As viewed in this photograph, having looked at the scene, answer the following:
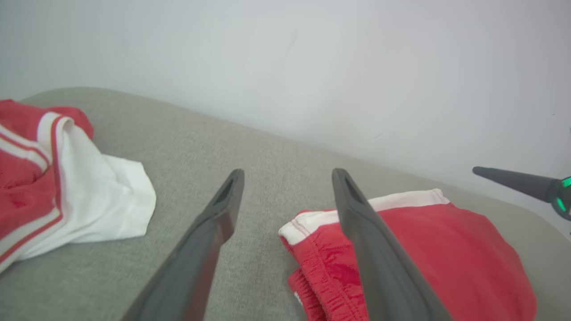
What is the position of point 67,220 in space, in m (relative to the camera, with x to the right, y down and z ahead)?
(-0.159, 0.036, 0.151)

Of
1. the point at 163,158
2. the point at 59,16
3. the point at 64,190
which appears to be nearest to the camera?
the point at 64,190

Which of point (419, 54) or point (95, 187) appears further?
point (419, 54)

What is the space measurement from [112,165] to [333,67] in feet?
1.36

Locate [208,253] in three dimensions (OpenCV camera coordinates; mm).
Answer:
(-24, 26, 68)

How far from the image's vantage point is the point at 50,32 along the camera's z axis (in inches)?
16.26

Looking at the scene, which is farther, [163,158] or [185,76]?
[185,76]

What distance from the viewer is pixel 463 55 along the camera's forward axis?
0.42 metres

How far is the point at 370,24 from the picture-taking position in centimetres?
40.0

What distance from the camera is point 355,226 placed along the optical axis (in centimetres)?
7.9

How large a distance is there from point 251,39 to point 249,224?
1.231 feet

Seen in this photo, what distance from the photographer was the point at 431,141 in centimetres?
54.0

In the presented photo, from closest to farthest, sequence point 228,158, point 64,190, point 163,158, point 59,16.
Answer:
1. point 64,190
2. point 163,158
3. point 228,158
4. point 59,16

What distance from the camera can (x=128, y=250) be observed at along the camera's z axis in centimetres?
16.2

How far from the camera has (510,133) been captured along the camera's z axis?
1.700 ft

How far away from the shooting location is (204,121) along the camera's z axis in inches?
13.44

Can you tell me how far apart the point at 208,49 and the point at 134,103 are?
0.618 feet

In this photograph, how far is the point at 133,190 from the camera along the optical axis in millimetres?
191

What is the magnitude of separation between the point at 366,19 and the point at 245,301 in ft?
1.58

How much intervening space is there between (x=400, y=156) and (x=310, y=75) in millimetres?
317

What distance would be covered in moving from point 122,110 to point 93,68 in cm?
27.8

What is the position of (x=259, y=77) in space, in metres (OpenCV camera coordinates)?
(-0.056, -0.198, 0.462)

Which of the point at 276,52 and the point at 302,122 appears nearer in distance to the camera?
the point at 276,52
